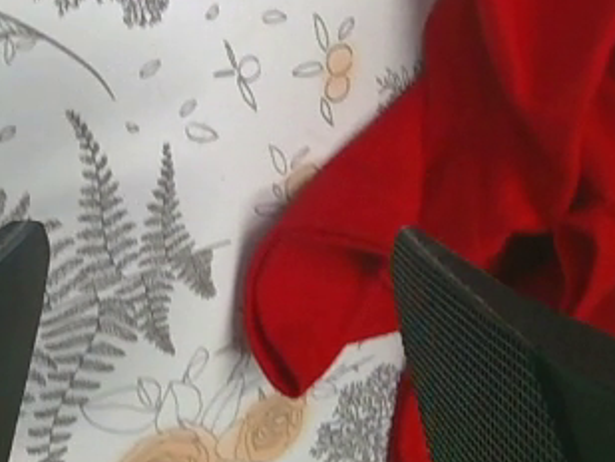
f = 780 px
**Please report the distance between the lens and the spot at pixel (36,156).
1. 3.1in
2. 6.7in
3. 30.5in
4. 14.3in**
2

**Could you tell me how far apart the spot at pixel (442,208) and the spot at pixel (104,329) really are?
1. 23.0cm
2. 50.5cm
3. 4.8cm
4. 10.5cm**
4

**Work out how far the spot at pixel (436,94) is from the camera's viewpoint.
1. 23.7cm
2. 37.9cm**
1

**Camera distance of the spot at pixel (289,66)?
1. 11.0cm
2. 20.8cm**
2

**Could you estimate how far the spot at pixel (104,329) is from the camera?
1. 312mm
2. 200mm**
2

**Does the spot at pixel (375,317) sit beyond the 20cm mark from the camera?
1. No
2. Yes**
2

